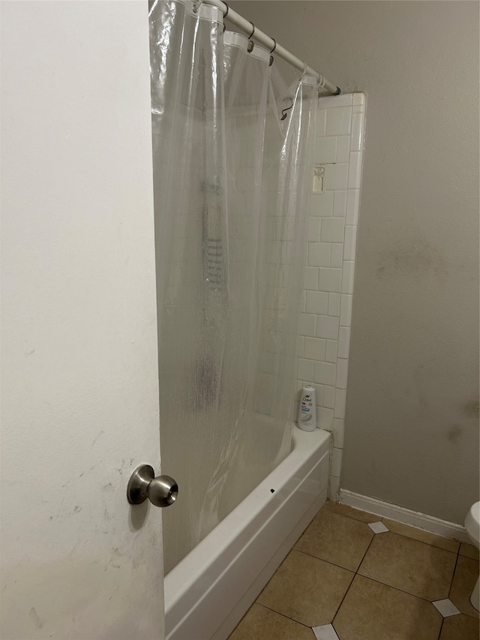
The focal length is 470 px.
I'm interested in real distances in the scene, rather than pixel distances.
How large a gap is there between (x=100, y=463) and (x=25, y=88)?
45 centimetres

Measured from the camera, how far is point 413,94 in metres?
1.77

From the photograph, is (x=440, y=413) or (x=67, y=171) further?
(x=440, y=413)

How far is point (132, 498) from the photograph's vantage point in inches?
27.3

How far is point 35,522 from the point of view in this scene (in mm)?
542

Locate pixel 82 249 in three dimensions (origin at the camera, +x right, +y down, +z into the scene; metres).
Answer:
(-0.19, -0.08, 0.56)

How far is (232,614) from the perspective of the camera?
1508 mm

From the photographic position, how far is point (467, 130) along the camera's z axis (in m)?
1.69

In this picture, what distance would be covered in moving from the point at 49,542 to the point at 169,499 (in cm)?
17

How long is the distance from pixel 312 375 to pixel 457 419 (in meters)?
0.63

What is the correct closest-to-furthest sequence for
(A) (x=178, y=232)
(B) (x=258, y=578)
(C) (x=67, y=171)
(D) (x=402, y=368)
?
1. (C) (x=67, y=171)
2. (A) (x=178, y=232)
3. (B) (x=258, y=578)
4. (D) (x=402, y=368)

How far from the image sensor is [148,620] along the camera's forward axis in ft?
2.62

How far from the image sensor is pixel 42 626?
573 millimetres

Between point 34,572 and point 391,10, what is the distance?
2.04m

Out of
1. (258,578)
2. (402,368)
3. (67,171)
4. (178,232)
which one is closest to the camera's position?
(67,171)

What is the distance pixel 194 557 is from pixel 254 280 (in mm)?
851

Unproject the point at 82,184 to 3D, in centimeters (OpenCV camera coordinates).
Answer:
(-18, -16, 55)

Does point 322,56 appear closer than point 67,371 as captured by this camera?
No

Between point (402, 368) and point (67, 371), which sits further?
point (402, 368)

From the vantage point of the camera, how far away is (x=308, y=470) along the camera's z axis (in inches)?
77.1

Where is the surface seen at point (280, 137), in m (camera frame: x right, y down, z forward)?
(0.13, -0.61, 1.57)

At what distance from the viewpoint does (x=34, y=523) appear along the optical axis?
54cm

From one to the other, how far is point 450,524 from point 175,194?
69.1 inches
